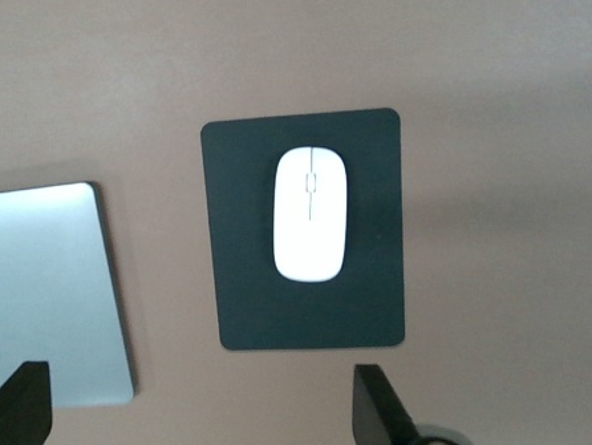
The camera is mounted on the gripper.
The gripper is lined up with the white mouse once it moves 0.072 metres to the right and 0.050 metres up.
The remaining forward travel before the fingers are even with the white mouse is 0.254 metres.
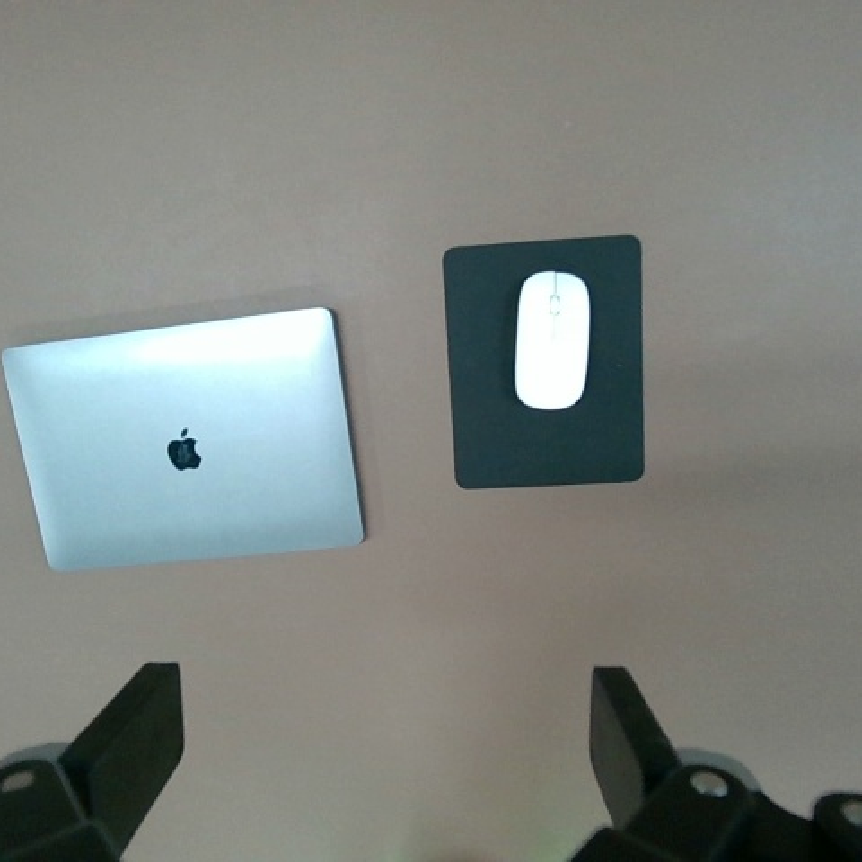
The gripper is lined up with the white mouse once it moves 0.111 metres to the right and 0.124 metres up.
The remaining forward travel before the fingers are even with the white mouse is 0.414 metres.
